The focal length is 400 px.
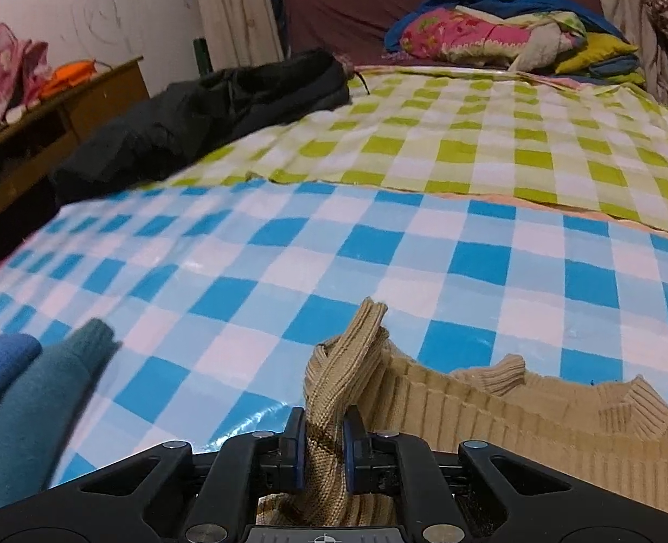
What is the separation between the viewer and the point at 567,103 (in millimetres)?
715

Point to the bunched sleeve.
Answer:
(347,355)

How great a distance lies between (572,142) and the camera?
0.557 meters

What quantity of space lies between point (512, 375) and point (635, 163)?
48.8 cm

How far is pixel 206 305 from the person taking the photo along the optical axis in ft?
1.258

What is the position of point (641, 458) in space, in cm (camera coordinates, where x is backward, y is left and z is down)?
(-16.5, -17.9, 10.0)

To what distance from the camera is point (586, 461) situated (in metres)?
0.173

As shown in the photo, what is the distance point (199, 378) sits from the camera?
12.29 inches

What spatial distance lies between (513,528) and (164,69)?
2438 millimetres

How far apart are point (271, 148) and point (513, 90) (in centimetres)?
57.1

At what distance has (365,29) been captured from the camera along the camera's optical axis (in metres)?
1.792

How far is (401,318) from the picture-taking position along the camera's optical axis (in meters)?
0.337

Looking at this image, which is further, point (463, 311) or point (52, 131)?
point (52, 131)

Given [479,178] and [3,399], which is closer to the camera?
[3,399]

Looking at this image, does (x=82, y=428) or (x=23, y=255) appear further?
(x=23, y=255)

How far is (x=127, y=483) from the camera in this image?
2.67 inches

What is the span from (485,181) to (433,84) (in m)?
0.527

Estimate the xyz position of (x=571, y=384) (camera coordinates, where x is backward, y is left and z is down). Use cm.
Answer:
(-25.2, -17.4, 7.7)
